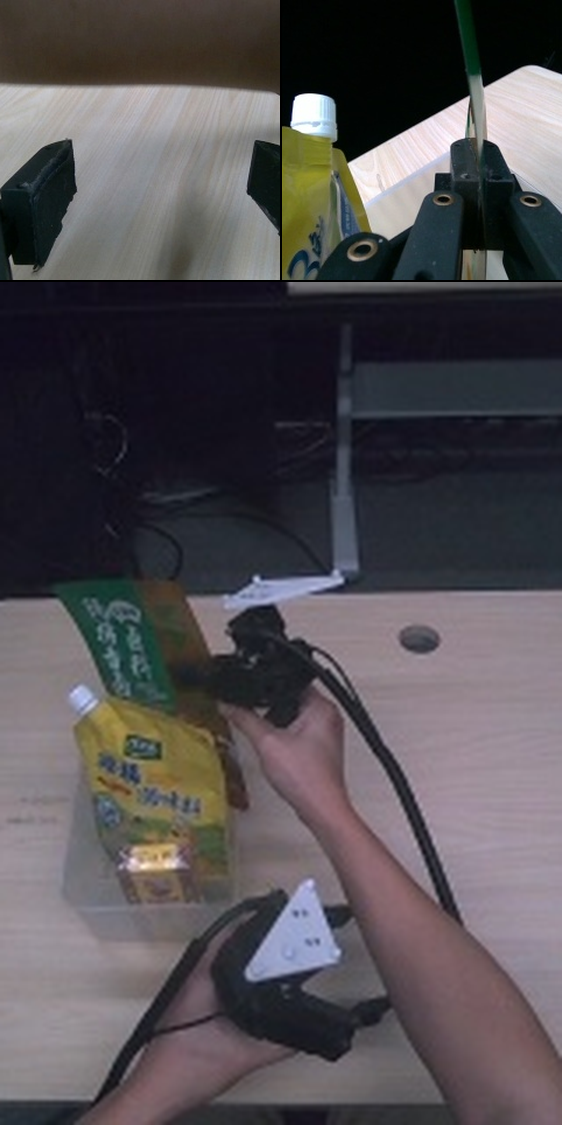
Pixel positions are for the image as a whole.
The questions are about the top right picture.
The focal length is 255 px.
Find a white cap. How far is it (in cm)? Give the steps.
Location: (313, 116)
Edge pixels: (312, 135), (317, 94)
Size in pixels = sqrt((317 - 312)^2 + (135 - 94)^2) = 41 px
Actual size ≈ 2.1 cm
Distance from the camera = focal length * actual size / size in pixels = 255 * 2.1 / 41 = 13.1 cm
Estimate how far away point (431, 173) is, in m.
0.222
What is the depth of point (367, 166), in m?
0.393
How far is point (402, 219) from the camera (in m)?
0.227
